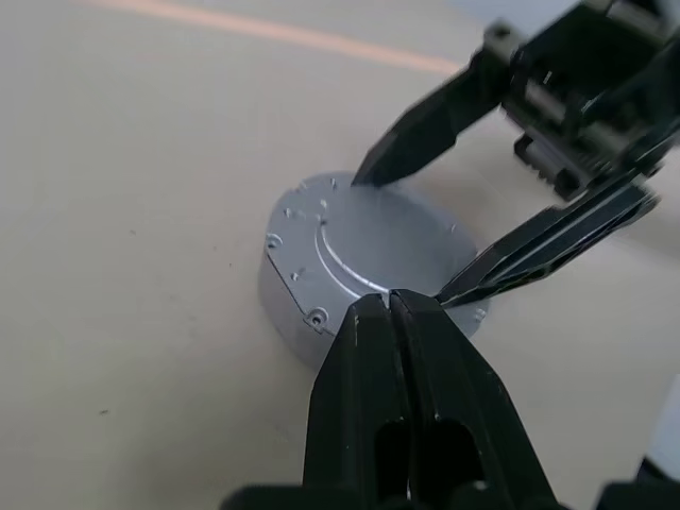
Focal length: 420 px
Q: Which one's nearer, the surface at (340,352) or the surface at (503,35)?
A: the surface at (340,352)
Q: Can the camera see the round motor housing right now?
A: yes
